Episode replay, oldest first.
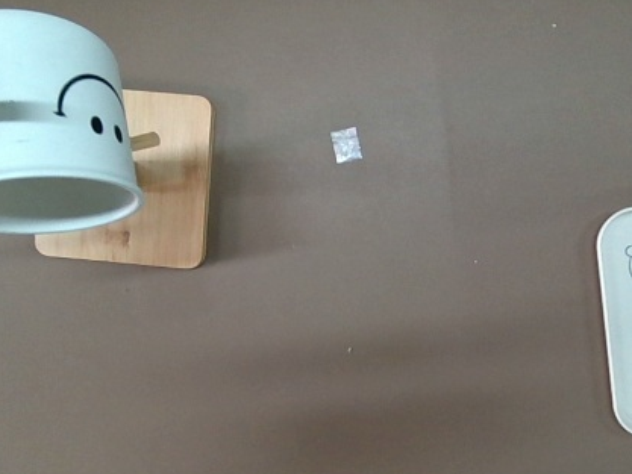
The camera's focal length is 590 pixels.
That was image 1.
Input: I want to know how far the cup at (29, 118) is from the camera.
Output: 11.1 inches
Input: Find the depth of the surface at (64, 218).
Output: 14.0 inches
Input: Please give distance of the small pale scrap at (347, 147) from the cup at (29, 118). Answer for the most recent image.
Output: 12.5 inches
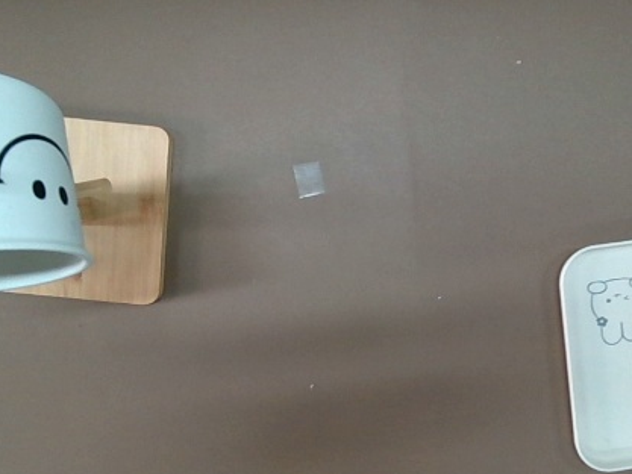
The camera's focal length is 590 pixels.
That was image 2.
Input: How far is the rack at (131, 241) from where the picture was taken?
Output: 21.3 inches
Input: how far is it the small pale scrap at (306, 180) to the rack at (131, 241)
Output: 6.6 inches
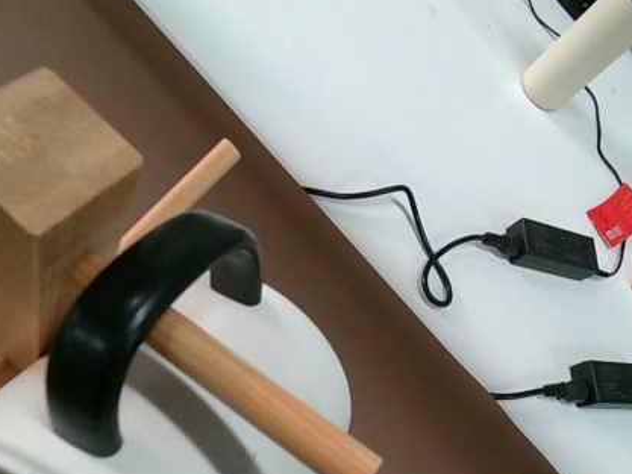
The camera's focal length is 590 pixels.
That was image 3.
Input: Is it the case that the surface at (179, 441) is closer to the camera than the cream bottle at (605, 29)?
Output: yes
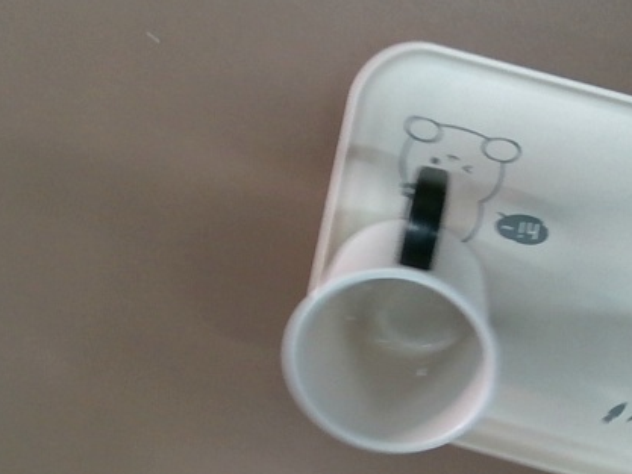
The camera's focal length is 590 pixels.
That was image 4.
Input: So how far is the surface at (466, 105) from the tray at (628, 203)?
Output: 3.8 inches
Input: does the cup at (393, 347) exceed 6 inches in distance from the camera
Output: yes
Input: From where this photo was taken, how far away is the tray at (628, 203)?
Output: 11.4 inches
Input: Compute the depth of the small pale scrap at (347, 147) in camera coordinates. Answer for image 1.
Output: 21.8 inches
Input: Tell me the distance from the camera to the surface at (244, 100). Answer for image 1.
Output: 22.1 inches
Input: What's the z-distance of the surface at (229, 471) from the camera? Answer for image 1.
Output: 22.4 inches
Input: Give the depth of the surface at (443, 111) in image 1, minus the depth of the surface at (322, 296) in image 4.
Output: 11.4 inches
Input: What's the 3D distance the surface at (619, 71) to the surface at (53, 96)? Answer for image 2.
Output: 20.0 inches
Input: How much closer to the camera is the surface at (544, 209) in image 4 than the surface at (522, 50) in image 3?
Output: 19.8 inches
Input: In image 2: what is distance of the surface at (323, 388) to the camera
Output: 21.4 inches
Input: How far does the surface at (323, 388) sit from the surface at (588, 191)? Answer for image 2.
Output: 12.1 inches
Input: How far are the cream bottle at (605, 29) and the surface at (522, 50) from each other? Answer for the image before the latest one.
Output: 5.6 inches
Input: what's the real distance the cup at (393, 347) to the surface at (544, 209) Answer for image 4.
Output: 4.6 inches
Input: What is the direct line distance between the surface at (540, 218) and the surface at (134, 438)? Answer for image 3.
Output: 24.8 inches
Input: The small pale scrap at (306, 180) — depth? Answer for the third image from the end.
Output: 21.3 inches
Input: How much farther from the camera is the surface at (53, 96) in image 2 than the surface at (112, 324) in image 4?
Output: 6.4 inches
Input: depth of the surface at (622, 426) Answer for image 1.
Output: 20.7 inches
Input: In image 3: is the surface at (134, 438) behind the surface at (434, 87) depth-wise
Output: no
